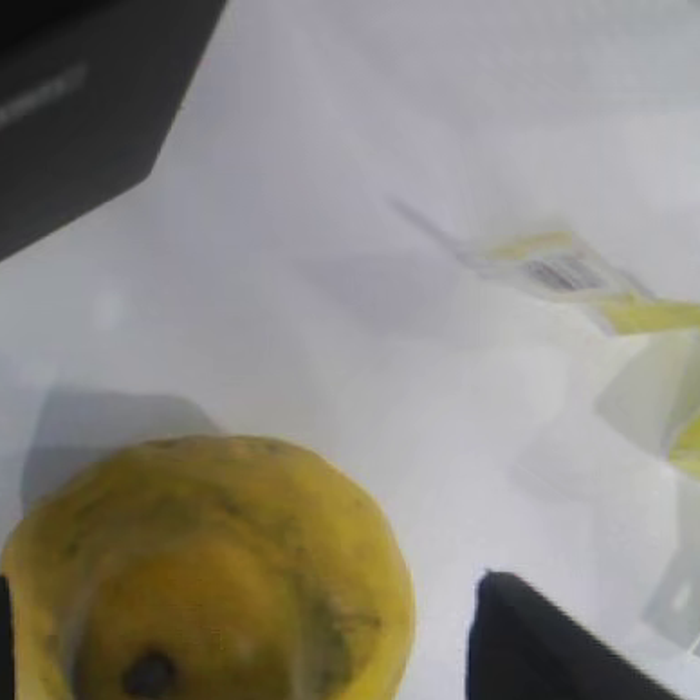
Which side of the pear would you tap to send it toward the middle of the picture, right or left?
left
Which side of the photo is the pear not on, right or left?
right
